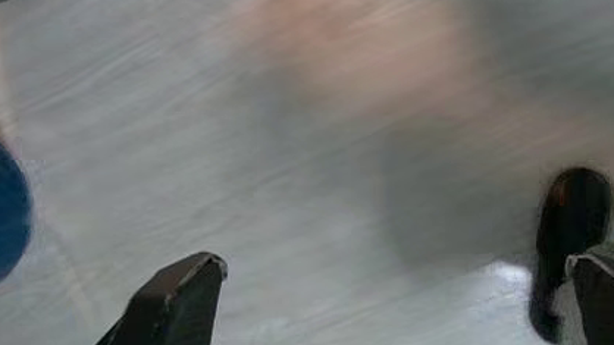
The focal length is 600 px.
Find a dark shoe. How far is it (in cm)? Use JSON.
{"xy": [578, 204], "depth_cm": 61.5}
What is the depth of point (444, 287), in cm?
67.0
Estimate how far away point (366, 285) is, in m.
0.68
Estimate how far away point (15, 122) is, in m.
0.71
